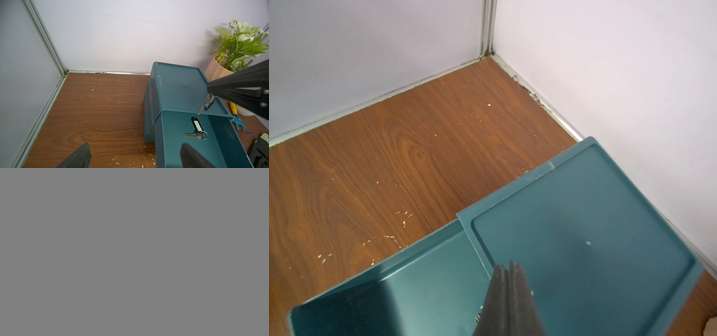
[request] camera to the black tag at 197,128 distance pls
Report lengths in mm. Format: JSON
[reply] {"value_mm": 272}
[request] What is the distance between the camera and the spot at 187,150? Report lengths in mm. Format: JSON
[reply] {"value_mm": 79}
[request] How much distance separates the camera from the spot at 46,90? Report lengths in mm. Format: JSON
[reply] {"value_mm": 451}
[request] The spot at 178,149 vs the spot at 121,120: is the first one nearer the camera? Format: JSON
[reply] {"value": true}
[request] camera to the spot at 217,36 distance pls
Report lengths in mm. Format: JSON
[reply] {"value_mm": 540}
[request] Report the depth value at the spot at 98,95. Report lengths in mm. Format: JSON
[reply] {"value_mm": 499}
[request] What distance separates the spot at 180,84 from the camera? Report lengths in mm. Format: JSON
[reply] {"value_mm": 285}
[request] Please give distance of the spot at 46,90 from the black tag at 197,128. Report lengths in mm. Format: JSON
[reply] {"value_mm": 641}
